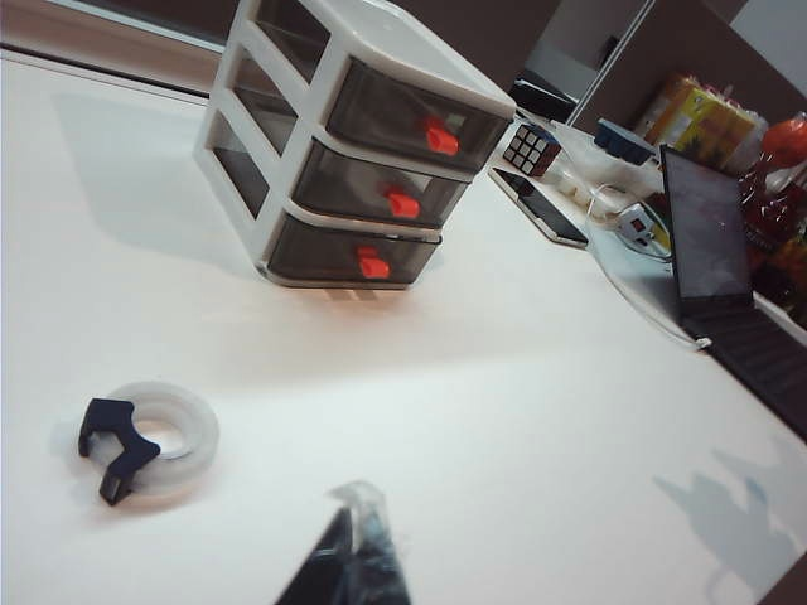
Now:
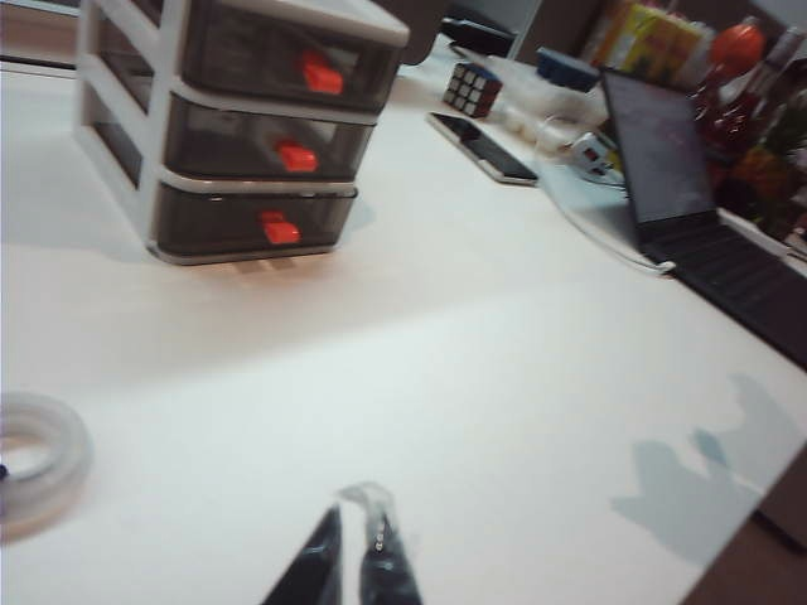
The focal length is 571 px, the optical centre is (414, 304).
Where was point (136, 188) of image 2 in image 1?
[253, 212]
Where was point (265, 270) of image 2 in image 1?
[352, 299]
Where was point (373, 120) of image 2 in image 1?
[471, 178]
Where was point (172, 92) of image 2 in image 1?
[313, 138]
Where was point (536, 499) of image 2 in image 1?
[586, 546]
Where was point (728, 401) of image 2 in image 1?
[757, 480]
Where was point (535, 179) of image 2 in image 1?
[585, 243]
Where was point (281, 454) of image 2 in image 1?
[369, 470]
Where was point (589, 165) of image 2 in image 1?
[635, 235]
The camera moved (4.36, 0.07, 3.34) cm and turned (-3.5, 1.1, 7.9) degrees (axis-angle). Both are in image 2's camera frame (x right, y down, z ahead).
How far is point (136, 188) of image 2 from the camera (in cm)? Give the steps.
Match in image 1: (253, 212)
Lens distortion: small
Corrected for the turn = (253, 212) rotated by (3.5, -1.1, -7.9) degrees = (226, 200)
Parallax in x = 226 − 136 = 90 px
Pixels from centre = 226 − 414 = -188 px
Depth = (focal length × move right − pixels from centre × move ahead) / parallax = (571 × 4.36 − (-188) × 3.34) / 90 = (2489.56 − (-627.92)) / 90 = 3117.48 / 90 = 34.6 cm
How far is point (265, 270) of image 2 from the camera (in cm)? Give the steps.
Match in image 1: (352, 299)
Lens distortion: small
Corrected for the turn = (352, 299) rotated by (3.5, -1.1, -7.9) degrees = (338, 273)
Parallax in x = 338 − 265 = 73 px
Pixels from centre = 338 − 414 = -76 px
Depth = (focal length × move right − pixels from centre × move ahead) / parallax = (571 × 4.36 − (-76) × 3.34) / 73 = (2489.56 − (-253.84)) / 73 = 2743.4 / 73 = 37.6 cm
